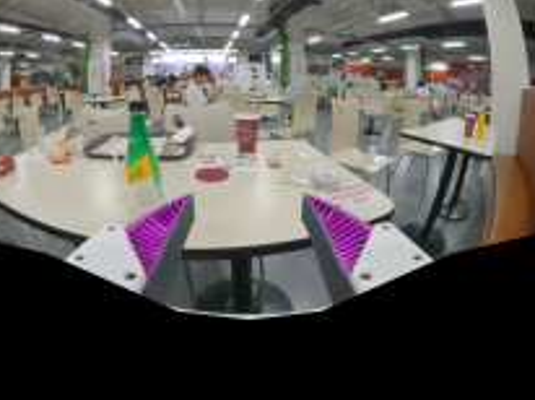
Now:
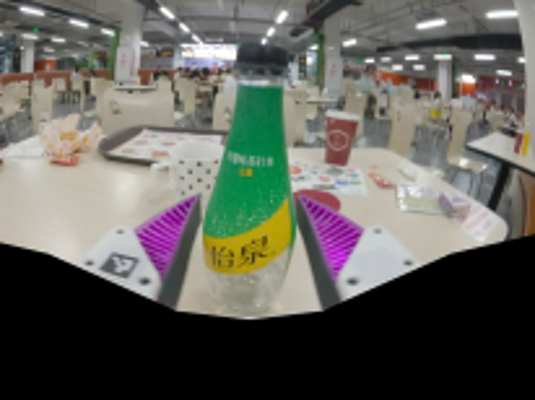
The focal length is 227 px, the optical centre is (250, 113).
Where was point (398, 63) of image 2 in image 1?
[366, 56]
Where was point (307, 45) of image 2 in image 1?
[272, 45]
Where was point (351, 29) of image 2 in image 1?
[315, 27]
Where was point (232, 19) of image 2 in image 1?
[197, 24]
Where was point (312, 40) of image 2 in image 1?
[277, 40]
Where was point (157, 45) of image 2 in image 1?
[126, 54]
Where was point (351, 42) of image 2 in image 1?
[316, 39]
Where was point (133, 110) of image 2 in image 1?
[106, 121]
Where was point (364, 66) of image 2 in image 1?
[332, 61]
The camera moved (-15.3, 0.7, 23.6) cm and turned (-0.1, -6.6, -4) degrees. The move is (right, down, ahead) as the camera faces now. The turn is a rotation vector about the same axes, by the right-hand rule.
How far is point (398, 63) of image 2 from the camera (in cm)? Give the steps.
In image 1: (366, 56)
Lens distortion: too large to triangulate
Depth: about 665.0 cm
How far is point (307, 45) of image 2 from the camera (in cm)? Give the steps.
In image 1: (272, 45)
Lens distortion: small
Without the rotation = (272, 45) rotated by (0.1, 6.6, 4) degrees = (304, 46)
Parallax in x = 304 - 307 = -3 px, too small to triangulate
Depth: about 750.5 cm
